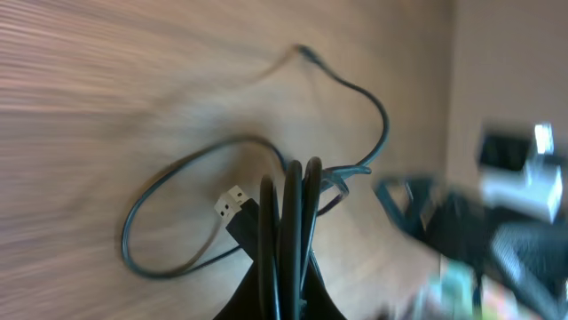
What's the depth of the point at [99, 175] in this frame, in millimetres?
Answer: roughly 168 millimetres
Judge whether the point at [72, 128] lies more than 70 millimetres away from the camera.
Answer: yes
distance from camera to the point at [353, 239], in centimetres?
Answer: roughly 41.5 centimetres
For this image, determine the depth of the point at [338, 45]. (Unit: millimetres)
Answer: roughly 350 millimetres
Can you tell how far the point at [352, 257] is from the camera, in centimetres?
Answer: roughly 41.7 centimetres
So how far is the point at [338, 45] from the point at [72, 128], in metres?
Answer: roughly 0.292 metres
